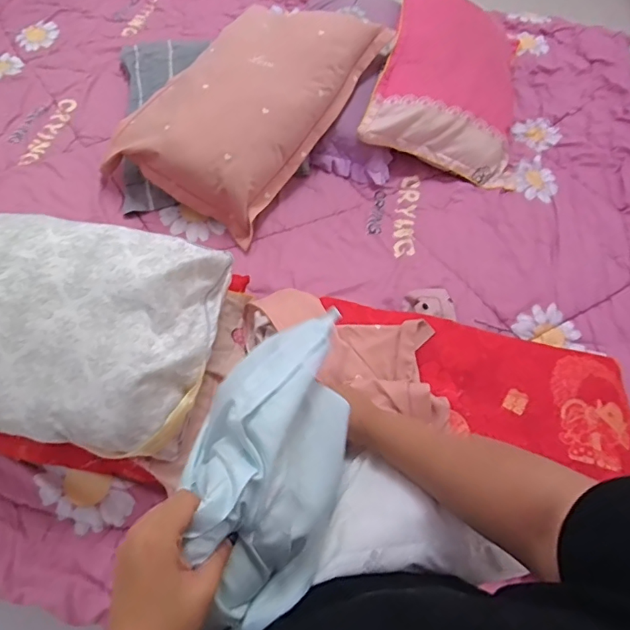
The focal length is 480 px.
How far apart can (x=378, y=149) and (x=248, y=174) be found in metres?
0.324

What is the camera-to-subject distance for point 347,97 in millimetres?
1126

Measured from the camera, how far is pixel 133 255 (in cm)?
72.3

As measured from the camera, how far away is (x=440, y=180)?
1160 mm

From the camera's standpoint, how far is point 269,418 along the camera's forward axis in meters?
0.429

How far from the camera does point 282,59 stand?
0.965 meters

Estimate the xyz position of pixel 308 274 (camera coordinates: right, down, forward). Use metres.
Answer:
(-0.015, -0.088, 1.005)

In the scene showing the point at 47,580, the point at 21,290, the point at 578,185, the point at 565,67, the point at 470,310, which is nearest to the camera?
the point at 21,290

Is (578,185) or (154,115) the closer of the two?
(154,115)

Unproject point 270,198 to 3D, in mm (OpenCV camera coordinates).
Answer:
(-103, -267, 1082)

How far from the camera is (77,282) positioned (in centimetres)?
68.5

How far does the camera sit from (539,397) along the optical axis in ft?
2.781

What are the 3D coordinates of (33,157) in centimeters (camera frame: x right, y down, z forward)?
(-69.9, -39.1, 112.5)

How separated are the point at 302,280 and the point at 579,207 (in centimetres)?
65.5

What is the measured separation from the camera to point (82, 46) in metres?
1.344

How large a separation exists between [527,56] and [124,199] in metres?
1.147

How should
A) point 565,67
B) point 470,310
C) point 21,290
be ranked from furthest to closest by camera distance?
point 565,67
point 470,310
point 21,290

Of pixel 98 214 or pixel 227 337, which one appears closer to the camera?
pixel 227 337

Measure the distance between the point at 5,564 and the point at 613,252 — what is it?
1253 millimetres

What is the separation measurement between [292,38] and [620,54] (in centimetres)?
92.6

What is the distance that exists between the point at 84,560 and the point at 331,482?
1.658 feet

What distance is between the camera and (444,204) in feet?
3.625

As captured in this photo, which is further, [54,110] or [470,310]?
[54,110]
